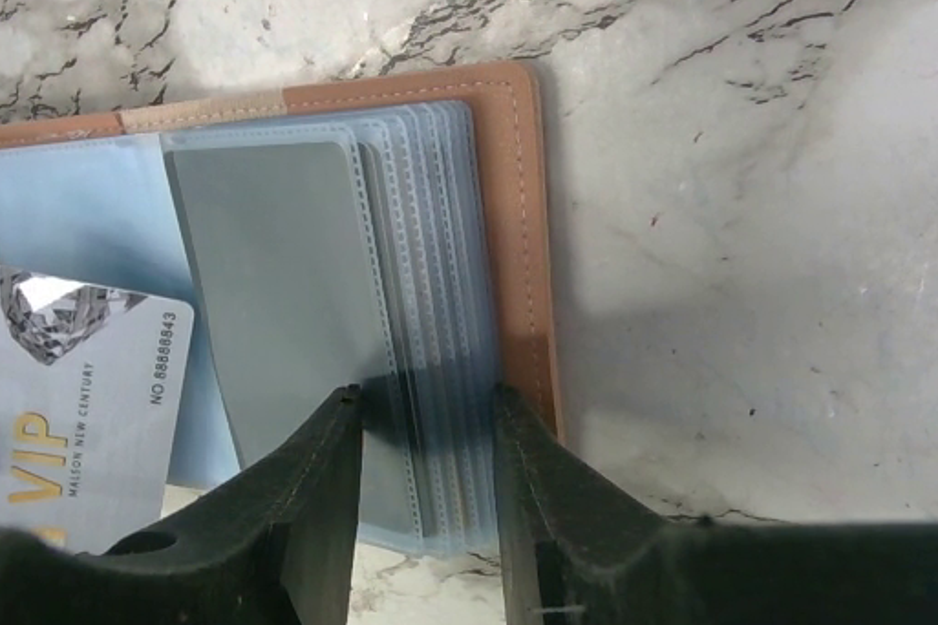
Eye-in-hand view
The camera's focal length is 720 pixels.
Q: Does dragging the VIP credit card @ (x=59, y=373) rightward take it away from the middle of the image?
A: No.
Q: Suppose the image is mirrored so that its left and right trade places. Is the VIP credit card @ (x=59, y=373) then on the left or right side?
A: Right.
